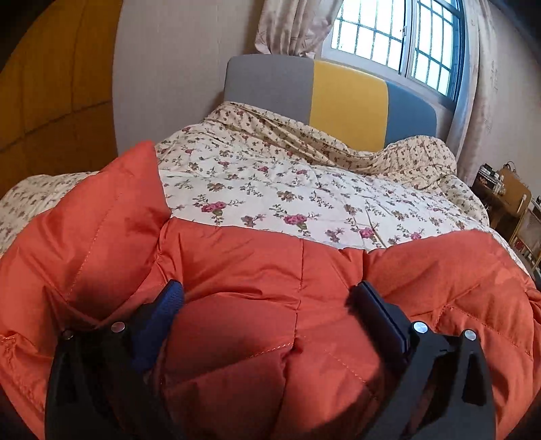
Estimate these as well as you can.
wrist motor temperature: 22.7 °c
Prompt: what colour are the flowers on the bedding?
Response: they're mostly pink, on a pale background.

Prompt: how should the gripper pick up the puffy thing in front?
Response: pinch a fold gently and lift slowly

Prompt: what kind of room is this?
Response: it looks like a bedroom with a window and curtains.

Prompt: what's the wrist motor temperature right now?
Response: the wrist motor is at 22.7 °c.

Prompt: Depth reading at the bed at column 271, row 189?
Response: 0.305 metres

